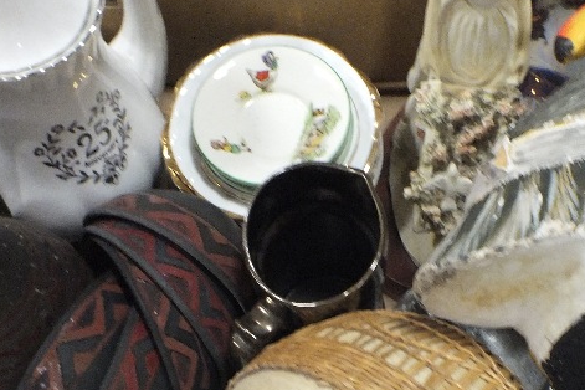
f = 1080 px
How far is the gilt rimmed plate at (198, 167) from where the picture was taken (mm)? Close to 805 millimetres.
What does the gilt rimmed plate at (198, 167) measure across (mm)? Probably around 166 millimetres.
